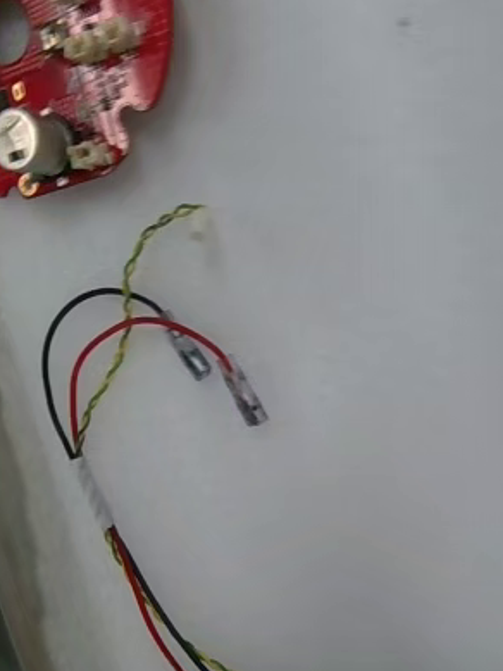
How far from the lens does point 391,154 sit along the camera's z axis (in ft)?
0.619

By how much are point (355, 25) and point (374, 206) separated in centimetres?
4.7

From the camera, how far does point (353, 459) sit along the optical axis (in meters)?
0.197

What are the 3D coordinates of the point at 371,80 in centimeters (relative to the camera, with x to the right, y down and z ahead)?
(3.2, -6.8, 18.8)

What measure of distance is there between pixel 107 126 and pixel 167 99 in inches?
0.77

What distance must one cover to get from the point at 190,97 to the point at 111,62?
2.3cm

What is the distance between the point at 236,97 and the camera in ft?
0.647

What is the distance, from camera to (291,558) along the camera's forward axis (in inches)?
8.01

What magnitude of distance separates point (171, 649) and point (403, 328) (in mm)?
127

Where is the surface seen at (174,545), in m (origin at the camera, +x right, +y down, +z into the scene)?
(-0.024, 0.067, 0.212)

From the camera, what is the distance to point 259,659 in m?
0.208

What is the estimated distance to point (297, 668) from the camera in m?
0.206

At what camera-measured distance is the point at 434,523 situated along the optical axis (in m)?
0.192

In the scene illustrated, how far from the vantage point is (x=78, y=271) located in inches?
8.38

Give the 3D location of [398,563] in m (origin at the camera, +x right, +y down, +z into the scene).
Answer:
(0.044, 0.068, 0.196)

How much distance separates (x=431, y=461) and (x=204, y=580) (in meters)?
0.081

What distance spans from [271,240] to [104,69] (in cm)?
6.3

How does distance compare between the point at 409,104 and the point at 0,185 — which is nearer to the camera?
the point at 409,104

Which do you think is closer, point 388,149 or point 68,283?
point 388,149

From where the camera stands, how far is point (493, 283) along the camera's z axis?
0.605ft
